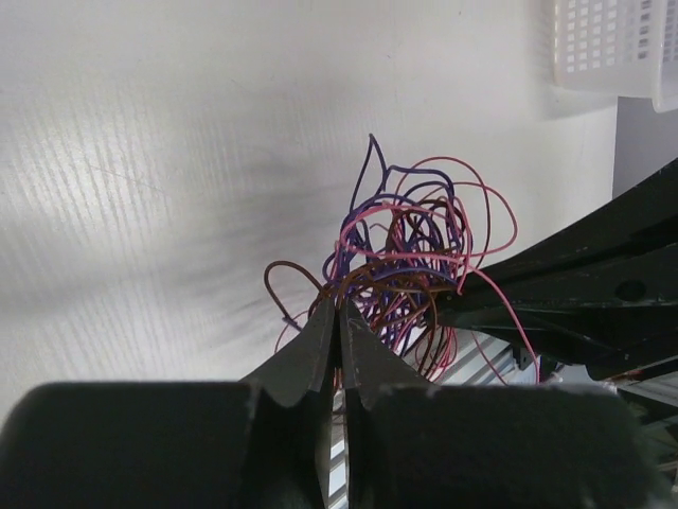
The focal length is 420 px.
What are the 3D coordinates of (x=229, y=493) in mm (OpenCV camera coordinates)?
(-7, 18, 32)

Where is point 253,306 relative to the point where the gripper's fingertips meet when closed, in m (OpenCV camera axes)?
(-0.041, 0.008, 0.100)

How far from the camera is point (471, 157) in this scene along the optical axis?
1.224 feet

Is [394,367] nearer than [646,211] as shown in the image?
Yes

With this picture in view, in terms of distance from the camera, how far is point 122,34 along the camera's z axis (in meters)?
0.185

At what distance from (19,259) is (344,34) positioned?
0.220 m

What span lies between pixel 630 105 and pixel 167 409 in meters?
0.834

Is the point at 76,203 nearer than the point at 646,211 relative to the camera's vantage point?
No

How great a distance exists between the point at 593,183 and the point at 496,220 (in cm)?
28.4

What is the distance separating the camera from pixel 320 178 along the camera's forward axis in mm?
267

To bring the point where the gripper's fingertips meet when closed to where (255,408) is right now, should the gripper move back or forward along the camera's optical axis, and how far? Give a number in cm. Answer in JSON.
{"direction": "back", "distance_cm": 11.1}

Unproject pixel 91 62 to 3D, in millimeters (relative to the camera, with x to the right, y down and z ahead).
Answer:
(-100, -88, 180)

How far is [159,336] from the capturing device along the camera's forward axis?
0.708 feet

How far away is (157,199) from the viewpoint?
20.5 centimetres

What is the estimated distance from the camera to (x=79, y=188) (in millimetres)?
184

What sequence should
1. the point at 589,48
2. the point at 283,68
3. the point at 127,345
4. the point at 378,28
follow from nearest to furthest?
1. the point at 127,345
2. the point at 283,68
3. the point at 378,28
4. the point at 589,48

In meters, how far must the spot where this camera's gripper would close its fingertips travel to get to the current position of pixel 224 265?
0.102

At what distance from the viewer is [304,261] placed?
0.879ft

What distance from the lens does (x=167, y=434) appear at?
0.105ft

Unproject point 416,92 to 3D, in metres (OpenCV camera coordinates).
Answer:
(0.070, -0.132, 0.314)

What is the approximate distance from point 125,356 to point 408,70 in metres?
0.267

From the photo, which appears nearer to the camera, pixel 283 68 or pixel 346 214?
pixel 283 68

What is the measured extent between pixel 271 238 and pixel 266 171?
3.9cm

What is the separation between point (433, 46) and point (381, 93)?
74mm

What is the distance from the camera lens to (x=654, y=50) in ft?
1.219

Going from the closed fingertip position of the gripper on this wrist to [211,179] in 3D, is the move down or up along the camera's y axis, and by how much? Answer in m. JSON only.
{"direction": "up", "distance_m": 0.062}

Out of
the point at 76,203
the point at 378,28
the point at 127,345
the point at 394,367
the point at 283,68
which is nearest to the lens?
the point at 394,367
